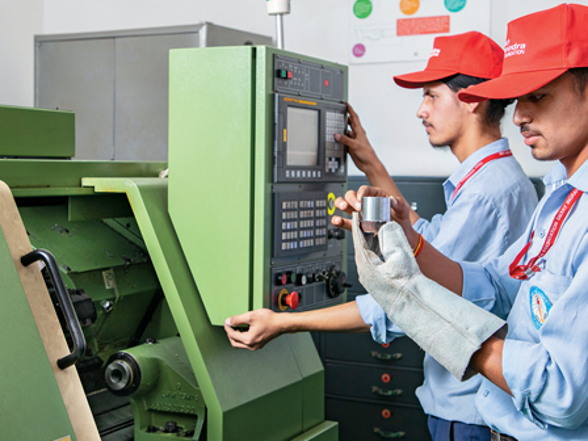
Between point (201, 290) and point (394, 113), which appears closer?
point (201, 290)

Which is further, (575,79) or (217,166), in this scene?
(217,166)

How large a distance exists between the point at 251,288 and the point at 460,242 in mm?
512

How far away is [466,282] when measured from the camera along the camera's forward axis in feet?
4.91

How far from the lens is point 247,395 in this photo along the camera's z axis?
1760mm

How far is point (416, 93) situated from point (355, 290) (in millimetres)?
985

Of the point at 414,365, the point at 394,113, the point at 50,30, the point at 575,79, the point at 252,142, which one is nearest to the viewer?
the point at 575,79

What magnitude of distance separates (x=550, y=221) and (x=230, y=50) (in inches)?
30.6

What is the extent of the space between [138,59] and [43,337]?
195cm

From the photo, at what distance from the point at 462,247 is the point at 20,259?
99cm

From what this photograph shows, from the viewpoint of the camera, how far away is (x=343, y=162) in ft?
6.26

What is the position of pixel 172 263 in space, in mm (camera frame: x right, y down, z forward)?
(-280, 98, 1694)

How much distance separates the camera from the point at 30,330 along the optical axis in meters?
1.30

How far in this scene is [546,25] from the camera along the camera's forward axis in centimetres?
115

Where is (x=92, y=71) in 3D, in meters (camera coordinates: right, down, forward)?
(-0.90, -0.66, 3.25)

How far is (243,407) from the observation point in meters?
1.73

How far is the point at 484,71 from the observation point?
1.85m

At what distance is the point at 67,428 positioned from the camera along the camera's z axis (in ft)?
4.23

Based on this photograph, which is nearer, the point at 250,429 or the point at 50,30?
the point at 250,429

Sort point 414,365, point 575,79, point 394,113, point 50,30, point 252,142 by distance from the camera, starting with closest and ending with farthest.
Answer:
point 575,79 → point 252,142 → point 414,365 → point 394,113 → point 50,30

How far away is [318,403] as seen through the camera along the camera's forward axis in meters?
2.08

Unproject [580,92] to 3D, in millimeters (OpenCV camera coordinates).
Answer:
(449, -201, 1146)

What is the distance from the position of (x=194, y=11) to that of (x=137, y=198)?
2354 millimetres
